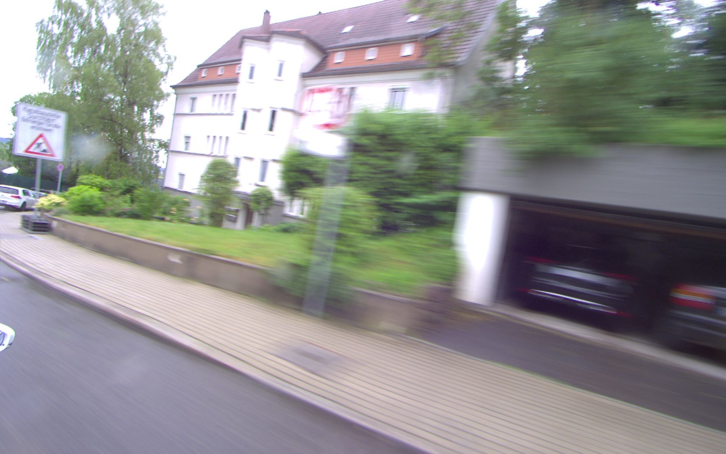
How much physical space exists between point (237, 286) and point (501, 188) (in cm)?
480

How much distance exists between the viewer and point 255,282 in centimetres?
636

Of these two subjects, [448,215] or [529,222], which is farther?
[529,222]

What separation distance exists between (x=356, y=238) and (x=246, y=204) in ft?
58.0

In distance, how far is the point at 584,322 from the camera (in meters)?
7.05

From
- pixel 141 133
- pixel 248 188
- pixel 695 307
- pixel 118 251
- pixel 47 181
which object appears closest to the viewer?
pixel 695 307

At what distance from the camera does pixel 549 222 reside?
10816 mm

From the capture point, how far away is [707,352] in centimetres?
634

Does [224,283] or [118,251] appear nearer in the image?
[224,283]

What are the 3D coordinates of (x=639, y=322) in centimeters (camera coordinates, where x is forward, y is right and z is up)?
(833, 614, -184)

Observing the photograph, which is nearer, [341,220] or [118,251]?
[341,220]

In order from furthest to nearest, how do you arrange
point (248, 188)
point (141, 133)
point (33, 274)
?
point (141, 133)
point (248, 188)
point (33, 274)

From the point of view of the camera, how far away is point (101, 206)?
1395 centimetres

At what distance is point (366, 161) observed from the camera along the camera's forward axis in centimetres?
823

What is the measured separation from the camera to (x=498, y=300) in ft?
25.6

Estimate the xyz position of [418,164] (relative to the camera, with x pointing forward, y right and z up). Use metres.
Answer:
(8.56, 1.24, 1.60)

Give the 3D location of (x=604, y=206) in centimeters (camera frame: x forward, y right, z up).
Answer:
(559, 360, 44)

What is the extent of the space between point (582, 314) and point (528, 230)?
2147 millimetres

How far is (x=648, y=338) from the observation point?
656cm

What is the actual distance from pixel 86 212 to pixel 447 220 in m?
13.5

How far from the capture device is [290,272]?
5953 mm

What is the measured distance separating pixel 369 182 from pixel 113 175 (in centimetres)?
2786

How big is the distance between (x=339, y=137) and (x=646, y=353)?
5370 millimetres
